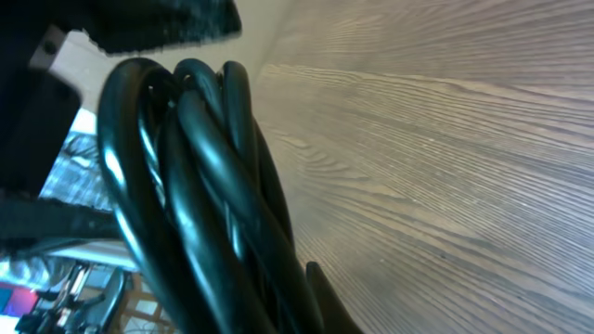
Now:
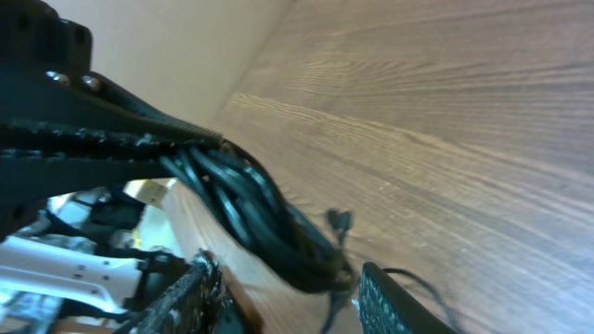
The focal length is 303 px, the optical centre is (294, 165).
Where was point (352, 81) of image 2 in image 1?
[387, 34]
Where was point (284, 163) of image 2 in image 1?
[319, 130]
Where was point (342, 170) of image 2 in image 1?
[380, 130]
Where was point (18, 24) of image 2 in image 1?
moved
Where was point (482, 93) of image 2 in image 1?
[544, 25]
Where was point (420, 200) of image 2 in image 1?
[470, 154]
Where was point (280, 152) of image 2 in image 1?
[315, 119]
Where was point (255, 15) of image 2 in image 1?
out of view
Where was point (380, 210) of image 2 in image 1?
[424, 168]
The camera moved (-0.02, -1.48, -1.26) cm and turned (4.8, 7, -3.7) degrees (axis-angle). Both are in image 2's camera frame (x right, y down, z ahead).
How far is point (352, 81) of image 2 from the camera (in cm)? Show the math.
In image 1: (387, 34)
Lens distortion: small
Without the rotation = (387, 34) rotated by (-4.8, -7, 3.7) degrees = (352, 71)
Parallax in y = 71 - 81 = -10 px
Pixels from centre = 71 - 165 = -94 px
Depth = (focal length * move down - pixels from centre * move ahead) / parallax = (303 * (-1.48) - (-94) * (-1.26)) / (-10) = (-448.44 - 118.44) / (-10) = -566.88 / (-10) = 56.7 cm
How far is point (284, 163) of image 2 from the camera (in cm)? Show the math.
In image 1: (319, 130)
Lens distortion: small
Without the rotation = (319, 130) rotated by (-4.8, -7, 3.7) degrees = (283, 156)
Parallax in y = 156 - 163 = -7 px, too small to triangulate
Estimated depth ≈ 59.4 cm
